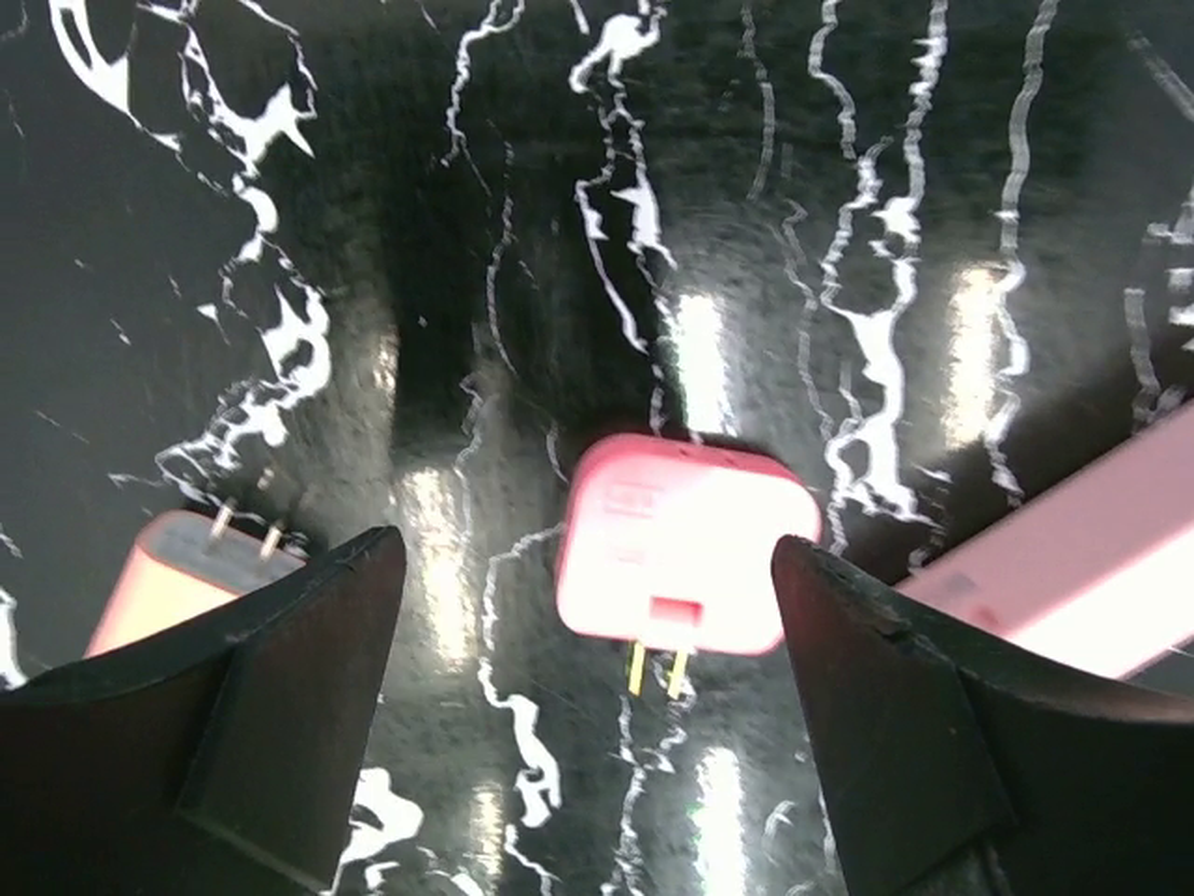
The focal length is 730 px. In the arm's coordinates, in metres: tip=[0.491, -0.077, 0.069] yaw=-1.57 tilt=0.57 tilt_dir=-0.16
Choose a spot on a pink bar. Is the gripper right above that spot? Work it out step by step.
Pink bar: pixel (1079, 577)
Where the gripper would land: (577, 488)
Gap right in the picture ≈ 0.125 m
Gap up in the picture ≈ -0.019 m
Picture right, in the arm's axes = (cos(yaw), sin(yaw)) = (cos(-1.57), sin(-1.57)) = (0.001, -1.000)
Picture up, in the arm's axes = (-sin(yaw), cos(yaw)) = (1.000, 0.001)
Move = gap right · picture right + gap up · picture up = 0.125 · (0.001, -1.000) + (-0.019) · (1.000, 0.001) = (-0.019, -0.125) m
Goal = tip + move = (0.491, -0.077) + (-0.019, -0.125) = (0.472, -0.202) m
Length of the move = √((-0.019)² + (-0.125)²) = 0.126 m
Lined up (within 0.02 m)? 0.126 ≥ 0.02, so no
